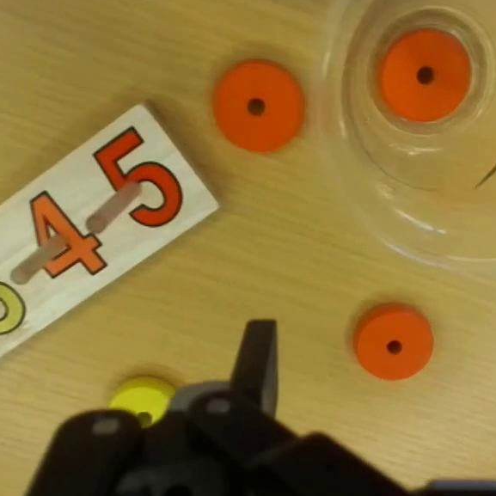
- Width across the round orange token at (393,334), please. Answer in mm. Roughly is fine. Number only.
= 37
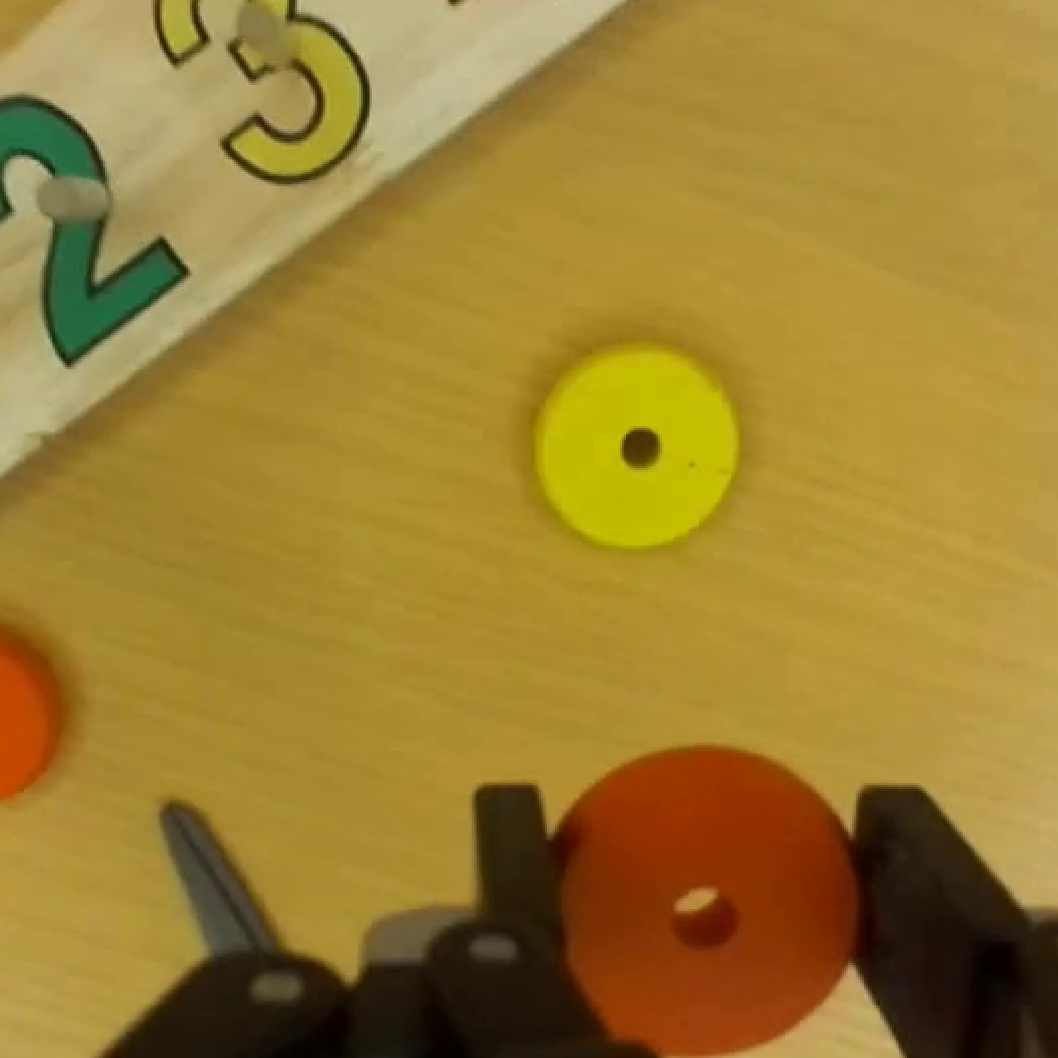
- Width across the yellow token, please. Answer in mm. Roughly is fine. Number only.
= 36
